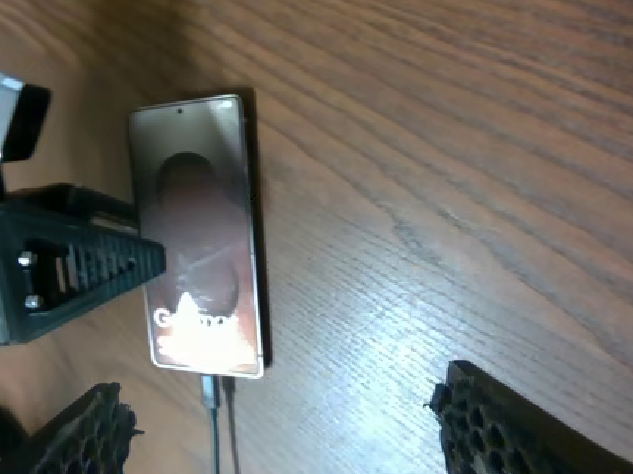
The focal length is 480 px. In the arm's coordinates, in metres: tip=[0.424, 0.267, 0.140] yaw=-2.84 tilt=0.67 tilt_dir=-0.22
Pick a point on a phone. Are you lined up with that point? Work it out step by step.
Phone: pixel (190, 159)
Where the gripper would land, going straight down: (451, 285)
Gap right in the image ≈ -0.142 m
Gap up in the image ≈ 0.059 m
Image right, in the arm's axes = (cos(yaw), sin(yaw)) = (cos(-2.84), sin(-2.84)) = (-0.955, -0.297)
Image up, in the arm's axes = (-sin(yaw), cos(yaw)) = (0.297, -0.955)
Move = gap right · image right + gap up · image up = -0.142 · (-0.955, -0.297) + 0.059 · (0.297, -0.955) = (0.153, -0.014) m
Goal = tip + move = (0.424, 0.267) + (0.153, -0.014) = (0.577, 0.253) m
Length of the move = √(0.153² + (-0.014)²) = 0.154 m
Lined up (within 0.02 m)? 0.154 ≥ 0.02, so no
